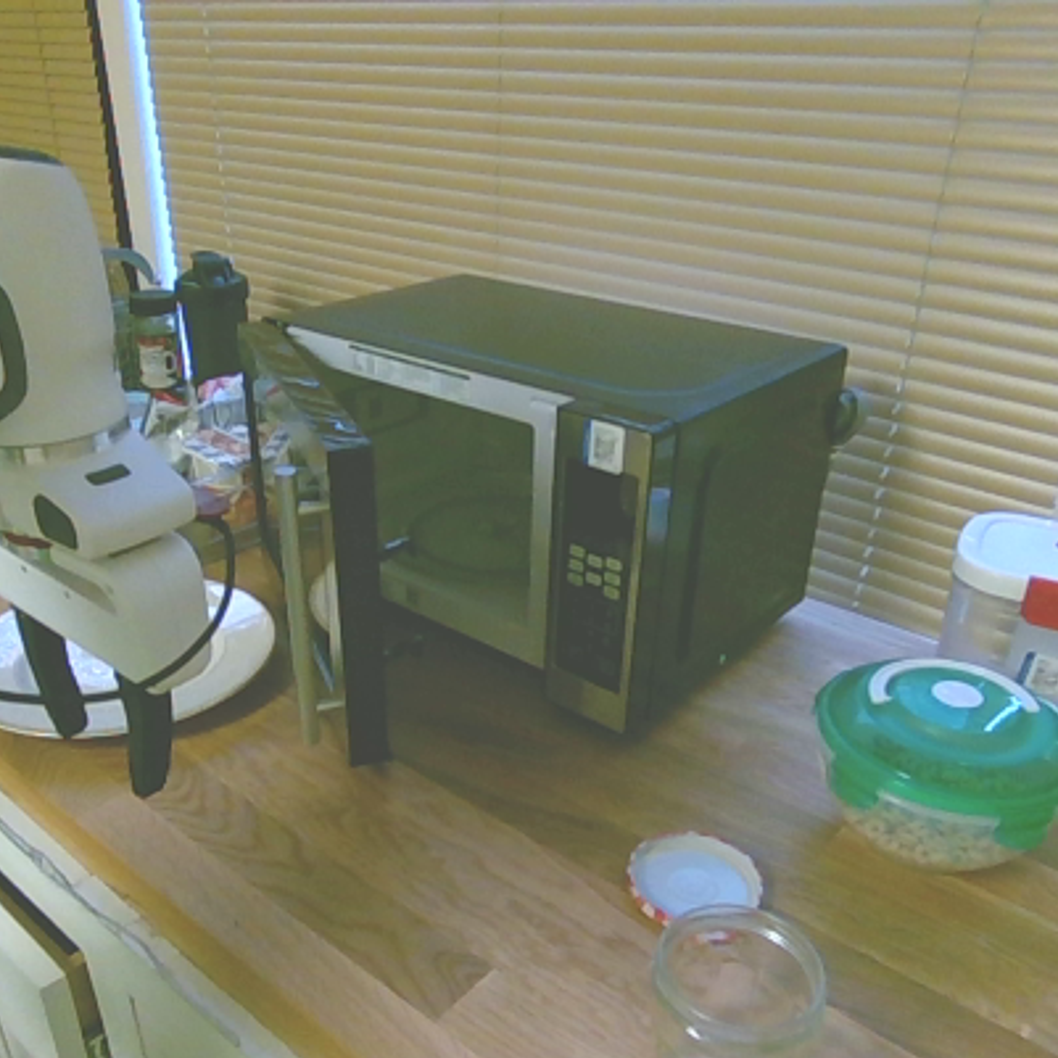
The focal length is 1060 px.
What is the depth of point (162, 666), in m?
0.525
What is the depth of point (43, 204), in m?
0.465
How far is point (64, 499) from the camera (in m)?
0.497
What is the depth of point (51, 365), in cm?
49.1
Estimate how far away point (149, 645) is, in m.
0.516
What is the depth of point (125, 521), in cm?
49.8
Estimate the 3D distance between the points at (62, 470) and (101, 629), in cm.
8.4
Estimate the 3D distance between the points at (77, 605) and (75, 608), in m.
0.004
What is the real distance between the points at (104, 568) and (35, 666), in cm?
17.6
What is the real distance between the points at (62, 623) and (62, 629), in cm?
0.4
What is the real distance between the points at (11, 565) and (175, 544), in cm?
13.0
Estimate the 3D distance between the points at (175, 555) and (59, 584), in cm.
8.2
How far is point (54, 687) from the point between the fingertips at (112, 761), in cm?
5.7
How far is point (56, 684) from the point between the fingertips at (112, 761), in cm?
5.8
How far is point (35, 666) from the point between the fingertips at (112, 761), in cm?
7.4
